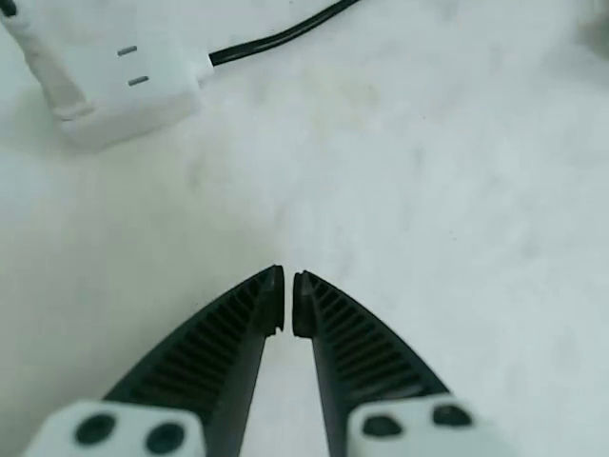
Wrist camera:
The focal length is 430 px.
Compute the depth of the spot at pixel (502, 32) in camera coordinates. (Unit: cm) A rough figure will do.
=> Around 18 centimetres
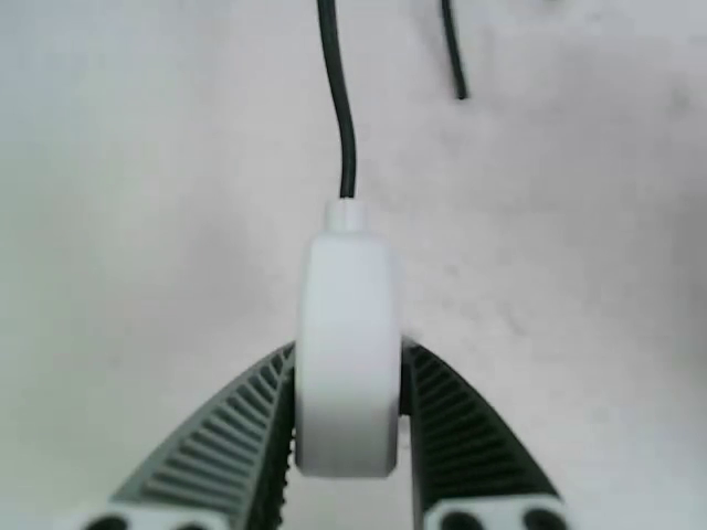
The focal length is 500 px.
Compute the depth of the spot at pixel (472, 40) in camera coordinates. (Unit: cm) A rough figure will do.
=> Around 18 centimetres
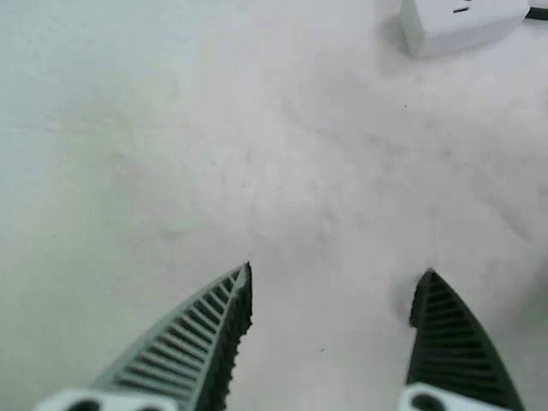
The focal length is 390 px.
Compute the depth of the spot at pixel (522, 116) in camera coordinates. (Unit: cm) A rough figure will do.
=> Around 18 centimetres
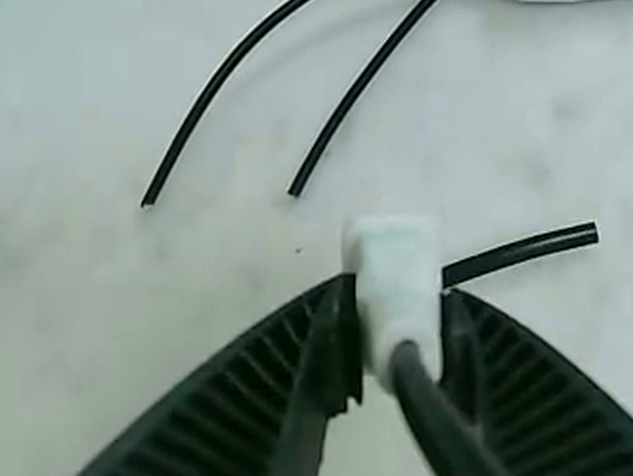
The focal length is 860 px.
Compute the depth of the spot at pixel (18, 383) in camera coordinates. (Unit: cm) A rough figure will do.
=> Around 24 centimetres
